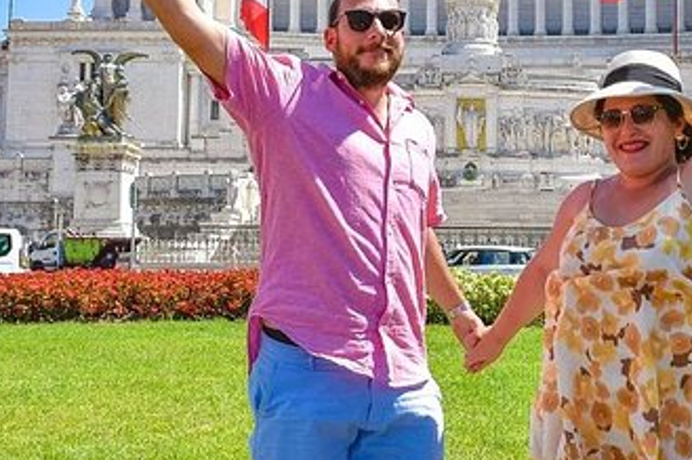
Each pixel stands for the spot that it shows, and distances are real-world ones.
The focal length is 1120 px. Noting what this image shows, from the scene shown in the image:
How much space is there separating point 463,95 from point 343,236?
53.4 m

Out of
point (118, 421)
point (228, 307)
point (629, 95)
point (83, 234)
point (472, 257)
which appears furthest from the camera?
point (83, 234)

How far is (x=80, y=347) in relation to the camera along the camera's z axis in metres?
16.0

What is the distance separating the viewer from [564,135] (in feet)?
183

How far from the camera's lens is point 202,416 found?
34.5 feet

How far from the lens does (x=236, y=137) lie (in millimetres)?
65865

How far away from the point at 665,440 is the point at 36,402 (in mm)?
8767

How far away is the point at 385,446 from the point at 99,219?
103 feet

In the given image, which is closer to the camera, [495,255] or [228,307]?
[228,307]

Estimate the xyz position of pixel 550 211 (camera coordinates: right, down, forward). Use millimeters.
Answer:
(7606, -686, 41198)

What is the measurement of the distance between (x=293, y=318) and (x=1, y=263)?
90.4 ft

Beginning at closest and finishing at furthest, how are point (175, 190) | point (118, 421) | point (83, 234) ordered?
point (118, 421)
point (83, 234)
point (175, 190)

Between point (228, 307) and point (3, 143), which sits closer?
point (228, 307)

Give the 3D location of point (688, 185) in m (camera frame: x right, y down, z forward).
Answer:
(1.15, -0.14, 3.65)

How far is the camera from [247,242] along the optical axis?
33595 millimetres

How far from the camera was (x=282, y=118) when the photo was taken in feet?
13.1

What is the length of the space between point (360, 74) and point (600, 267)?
116 cm

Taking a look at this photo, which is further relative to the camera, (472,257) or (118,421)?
(472,257)

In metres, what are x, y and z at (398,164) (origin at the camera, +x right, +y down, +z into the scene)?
(0.19, -0.24, 4.13)

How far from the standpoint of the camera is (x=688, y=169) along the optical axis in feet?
12.1

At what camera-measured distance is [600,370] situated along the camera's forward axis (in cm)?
365

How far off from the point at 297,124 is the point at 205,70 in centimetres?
37

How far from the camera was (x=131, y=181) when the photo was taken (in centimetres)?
3512
